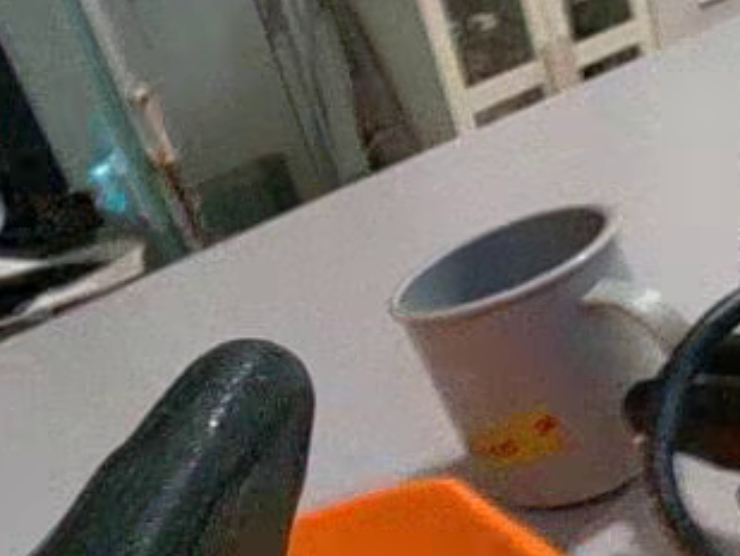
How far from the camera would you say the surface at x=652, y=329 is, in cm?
26.6cm
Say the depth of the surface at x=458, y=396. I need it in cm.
30.9cm
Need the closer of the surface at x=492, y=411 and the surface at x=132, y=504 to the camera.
the surface at x=132, y=504
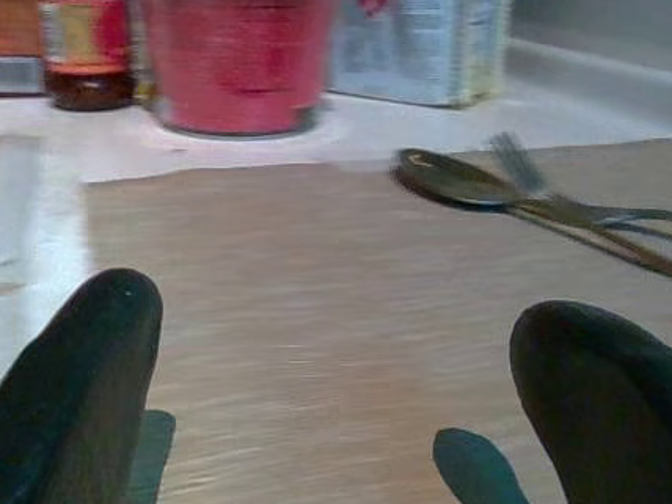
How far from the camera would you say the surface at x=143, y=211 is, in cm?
25.2cm
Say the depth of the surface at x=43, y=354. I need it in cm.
7.2cm
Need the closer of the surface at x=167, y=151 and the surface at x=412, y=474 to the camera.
the surface at x=412, y=474
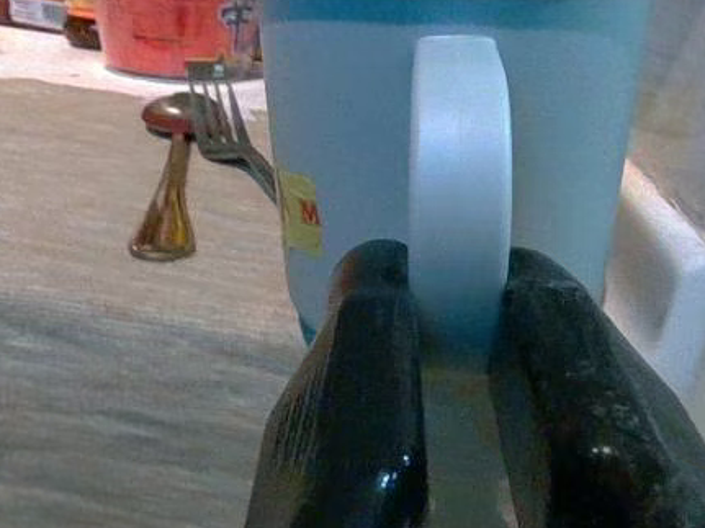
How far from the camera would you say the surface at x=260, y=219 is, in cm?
23.7cm
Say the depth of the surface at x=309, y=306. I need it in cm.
15.2cm
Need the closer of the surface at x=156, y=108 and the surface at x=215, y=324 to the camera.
the surface at x=215, y=324
